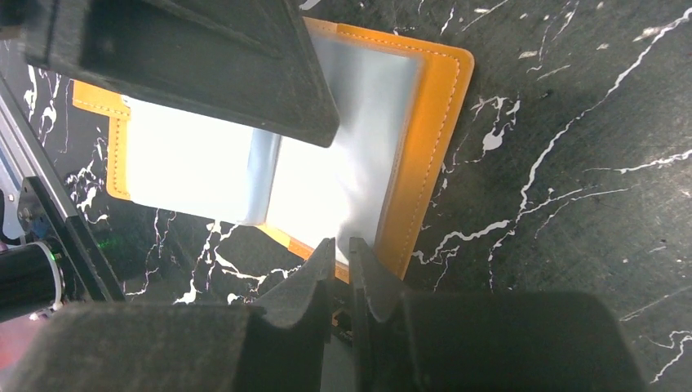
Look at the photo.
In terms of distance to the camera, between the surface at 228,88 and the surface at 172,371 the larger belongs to the surface at 228,88.
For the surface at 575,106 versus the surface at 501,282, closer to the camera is the surface at 575,106.
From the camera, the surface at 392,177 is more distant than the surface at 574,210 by 2.5 cm.
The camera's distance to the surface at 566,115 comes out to 10.8 cm.
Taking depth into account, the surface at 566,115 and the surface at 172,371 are 12.1 cm apart.
